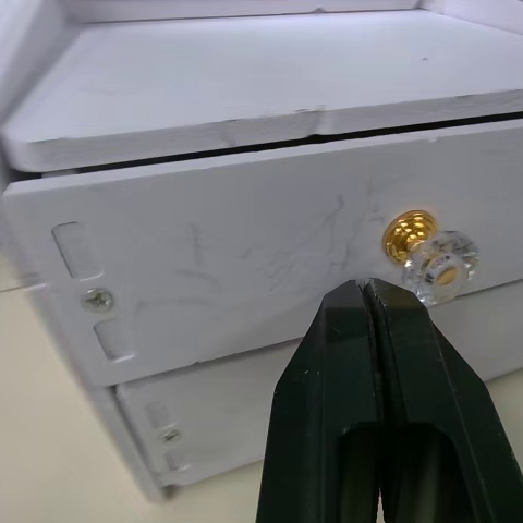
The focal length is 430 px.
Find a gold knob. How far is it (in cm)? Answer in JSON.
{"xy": [416, 226], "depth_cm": 9.2}
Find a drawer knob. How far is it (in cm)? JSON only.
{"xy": [438, 260], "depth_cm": 9.4}
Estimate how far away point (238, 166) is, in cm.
7.4
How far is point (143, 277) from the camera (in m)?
0.08
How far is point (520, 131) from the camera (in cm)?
9.1
